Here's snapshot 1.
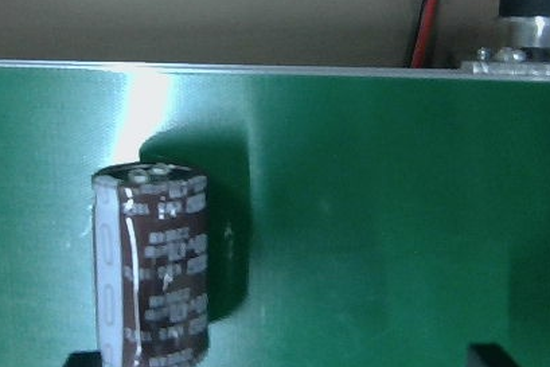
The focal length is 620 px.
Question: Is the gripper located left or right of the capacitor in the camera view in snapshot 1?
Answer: right

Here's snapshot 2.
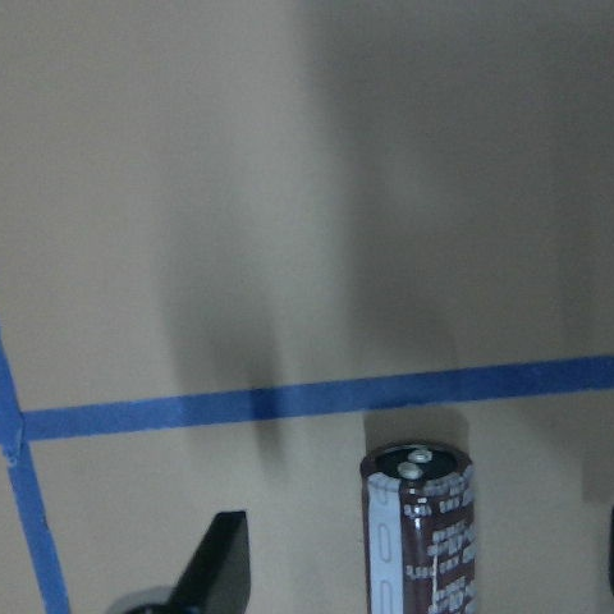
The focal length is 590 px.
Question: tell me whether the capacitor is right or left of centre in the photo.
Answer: right

